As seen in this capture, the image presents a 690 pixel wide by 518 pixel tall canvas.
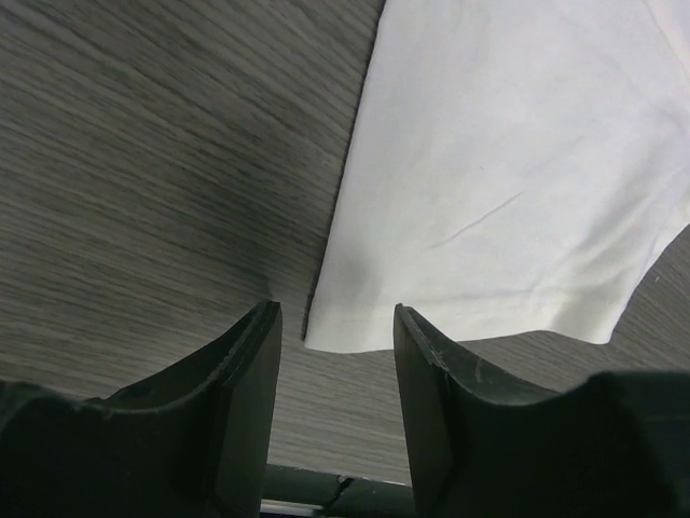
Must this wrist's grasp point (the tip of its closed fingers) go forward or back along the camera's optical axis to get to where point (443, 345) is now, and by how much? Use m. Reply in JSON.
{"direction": "back", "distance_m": 0.049}

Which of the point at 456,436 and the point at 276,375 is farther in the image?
the point at 276,375

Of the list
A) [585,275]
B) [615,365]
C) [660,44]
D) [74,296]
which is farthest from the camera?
[615,365]

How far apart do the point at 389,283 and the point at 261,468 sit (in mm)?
86

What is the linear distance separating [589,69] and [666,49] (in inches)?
1.64

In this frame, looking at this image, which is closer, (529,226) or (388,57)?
(388,57)

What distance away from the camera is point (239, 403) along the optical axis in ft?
0.290

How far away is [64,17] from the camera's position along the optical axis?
0.104 metres

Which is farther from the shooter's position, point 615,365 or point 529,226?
point 615,365

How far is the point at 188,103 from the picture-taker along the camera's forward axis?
0.396ft

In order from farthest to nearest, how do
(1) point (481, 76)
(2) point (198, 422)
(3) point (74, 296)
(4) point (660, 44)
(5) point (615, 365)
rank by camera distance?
1. (5) point (615, 365)
2. (4) point (660, 44)
3. (1) point (481, 76)
4. (3) point (74, 296)
5. (2) point (198, 422)

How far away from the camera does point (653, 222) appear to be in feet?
0.707

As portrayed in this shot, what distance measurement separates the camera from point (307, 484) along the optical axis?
0.206 metres

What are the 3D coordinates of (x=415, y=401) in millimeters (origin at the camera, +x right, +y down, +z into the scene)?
(17, 35, 106)

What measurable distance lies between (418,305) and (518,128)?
0.268 feet

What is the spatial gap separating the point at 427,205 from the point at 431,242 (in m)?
0.016

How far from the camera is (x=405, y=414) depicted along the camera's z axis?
4.75 inches

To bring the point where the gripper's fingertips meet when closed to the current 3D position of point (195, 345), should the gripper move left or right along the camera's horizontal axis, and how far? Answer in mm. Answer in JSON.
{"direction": "left", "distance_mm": 51}

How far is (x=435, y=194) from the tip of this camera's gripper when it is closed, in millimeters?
60

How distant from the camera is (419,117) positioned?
0.149m

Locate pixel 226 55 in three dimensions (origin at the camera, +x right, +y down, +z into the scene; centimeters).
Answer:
(-3.4, -5.8, 12.0)

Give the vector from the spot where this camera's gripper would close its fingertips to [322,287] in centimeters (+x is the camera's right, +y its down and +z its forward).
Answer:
(-0.5, -0.8, 1.2)

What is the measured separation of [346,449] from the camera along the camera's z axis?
20.3 cm

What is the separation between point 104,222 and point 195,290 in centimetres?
3.5

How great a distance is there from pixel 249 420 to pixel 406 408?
4.6cm

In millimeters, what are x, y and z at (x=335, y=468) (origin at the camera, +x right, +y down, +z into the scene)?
(-5, 101, 205)

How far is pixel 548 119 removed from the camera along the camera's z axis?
169 millimetres
